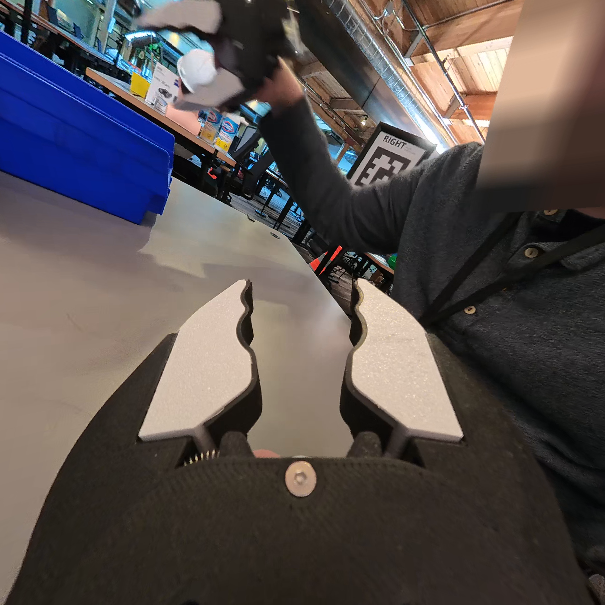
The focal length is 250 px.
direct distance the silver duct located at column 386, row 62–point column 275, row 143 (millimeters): 4196
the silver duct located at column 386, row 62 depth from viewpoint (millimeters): 3282
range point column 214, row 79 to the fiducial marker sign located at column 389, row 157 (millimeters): 763
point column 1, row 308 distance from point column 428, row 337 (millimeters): 236
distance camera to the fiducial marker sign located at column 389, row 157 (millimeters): 906
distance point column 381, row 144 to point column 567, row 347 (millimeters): 915
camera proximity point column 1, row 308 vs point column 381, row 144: point column 1, row 308
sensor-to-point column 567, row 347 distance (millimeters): 250
